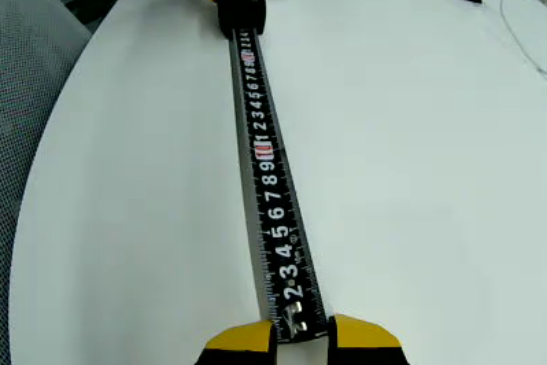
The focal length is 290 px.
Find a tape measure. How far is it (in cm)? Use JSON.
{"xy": [277, 236], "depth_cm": 14.0}
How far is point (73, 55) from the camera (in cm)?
25.0
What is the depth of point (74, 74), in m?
0.23
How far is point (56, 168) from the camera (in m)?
0.16
